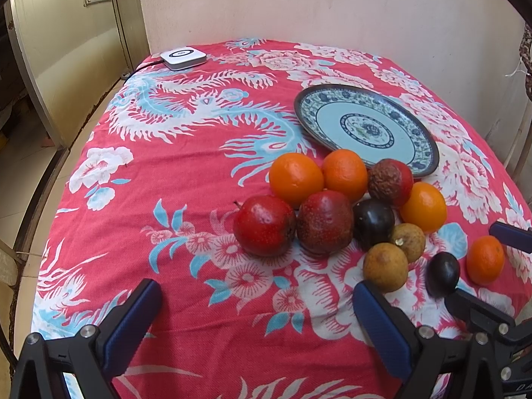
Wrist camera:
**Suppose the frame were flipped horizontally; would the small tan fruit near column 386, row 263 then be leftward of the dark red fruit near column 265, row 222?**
yes

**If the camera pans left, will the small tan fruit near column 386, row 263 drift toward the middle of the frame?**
no

